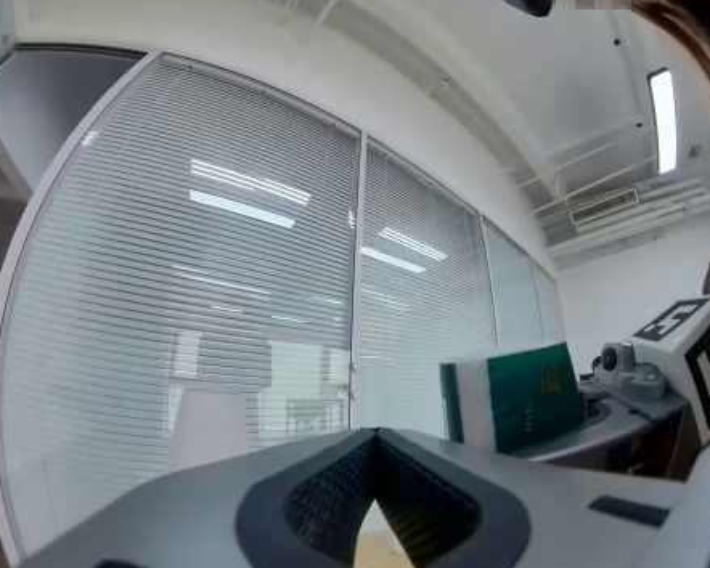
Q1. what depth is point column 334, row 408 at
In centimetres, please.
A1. 72.1

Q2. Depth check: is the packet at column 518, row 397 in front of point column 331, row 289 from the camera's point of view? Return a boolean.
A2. True

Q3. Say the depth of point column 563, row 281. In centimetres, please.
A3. 276.5

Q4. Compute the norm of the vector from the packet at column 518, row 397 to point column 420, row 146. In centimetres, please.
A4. 178.6

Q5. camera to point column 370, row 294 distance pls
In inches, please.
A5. 36.5

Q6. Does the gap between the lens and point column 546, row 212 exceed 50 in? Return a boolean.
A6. True

